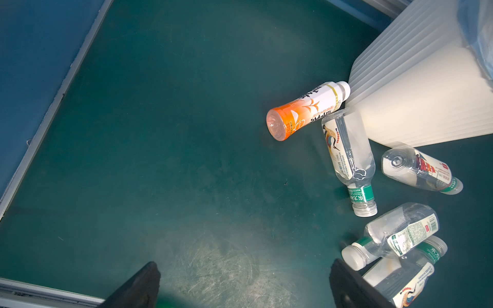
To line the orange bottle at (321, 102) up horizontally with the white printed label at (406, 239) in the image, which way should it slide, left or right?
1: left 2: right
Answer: 2
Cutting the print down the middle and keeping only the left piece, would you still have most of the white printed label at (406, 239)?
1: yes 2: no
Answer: 2
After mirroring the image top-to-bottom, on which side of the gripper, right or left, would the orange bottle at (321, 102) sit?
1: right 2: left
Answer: 1
